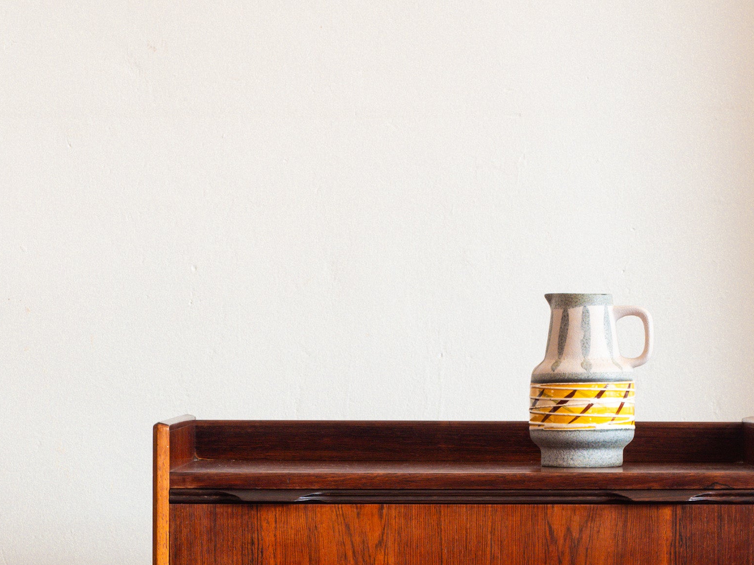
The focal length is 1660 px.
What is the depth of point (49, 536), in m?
2.33
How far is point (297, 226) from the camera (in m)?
2.29
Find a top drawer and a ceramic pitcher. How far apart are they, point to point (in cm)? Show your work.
Top drawer: pixel (467, 544), depth ≈ 174.5 cm
Ceramic pitcher: pixel (585, 383), depth ≈ 182.3 cm
Offset in the image plane ≈ 22.1 cm
Depth offset = 182.3 - 174.5 = 7.8 cm
Total distance = √(offset in the image plane² + depth offset²) = √(22.1² + 7.8²) = 23.4 cm
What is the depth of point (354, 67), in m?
2.27
